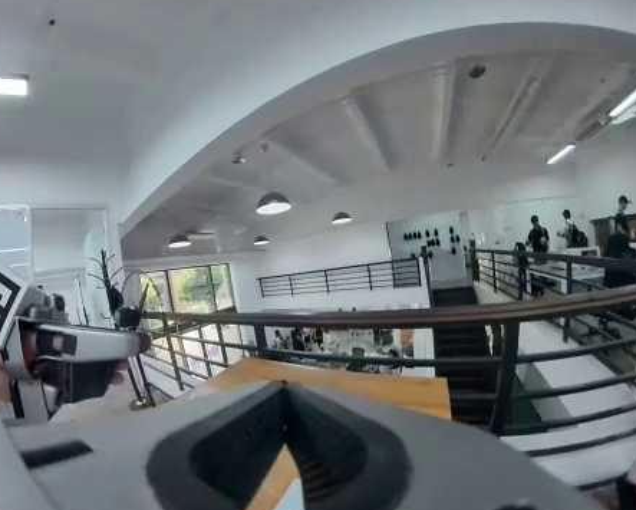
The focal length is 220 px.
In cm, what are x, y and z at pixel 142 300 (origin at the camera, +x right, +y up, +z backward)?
(-142.2, -35.2, -140.5)

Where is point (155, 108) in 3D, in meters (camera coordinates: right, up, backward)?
(-1.630, 1.606, -1.697)

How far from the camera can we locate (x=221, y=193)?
530.4 centimetres

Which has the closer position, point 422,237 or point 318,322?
point 318,322

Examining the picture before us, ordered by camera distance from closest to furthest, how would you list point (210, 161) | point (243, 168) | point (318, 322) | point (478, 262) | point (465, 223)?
point (318, 322), point (210, 161), point (243, 168), point (478, 262), point (465, 223)

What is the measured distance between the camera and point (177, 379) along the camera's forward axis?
1.80 metres

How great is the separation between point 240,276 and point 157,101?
6.06m

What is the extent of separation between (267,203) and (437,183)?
496.1cm

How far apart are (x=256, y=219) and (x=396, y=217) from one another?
4.38 m

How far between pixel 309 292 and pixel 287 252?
5.304 feet

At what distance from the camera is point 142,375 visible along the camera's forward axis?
130.8 centimetres

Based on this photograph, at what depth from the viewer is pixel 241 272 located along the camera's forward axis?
23.618 feet

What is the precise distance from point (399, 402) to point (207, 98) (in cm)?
205.7

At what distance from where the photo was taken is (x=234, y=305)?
7.07 metres

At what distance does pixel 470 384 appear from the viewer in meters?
2.72

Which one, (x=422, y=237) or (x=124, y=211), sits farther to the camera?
(x=422, y=237)

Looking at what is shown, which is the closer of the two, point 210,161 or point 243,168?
point 210,161

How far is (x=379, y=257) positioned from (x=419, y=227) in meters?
1.74

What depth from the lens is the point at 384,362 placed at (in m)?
0.92

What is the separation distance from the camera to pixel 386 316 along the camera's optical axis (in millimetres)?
908

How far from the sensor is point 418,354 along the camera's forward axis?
14.348 ft

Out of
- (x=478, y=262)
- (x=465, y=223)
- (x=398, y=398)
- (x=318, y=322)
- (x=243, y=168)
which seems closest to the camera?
(x=398, y=398)

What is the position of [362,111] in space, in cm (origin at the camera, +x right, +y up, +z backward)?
(81.2, 248.6, -346.5)
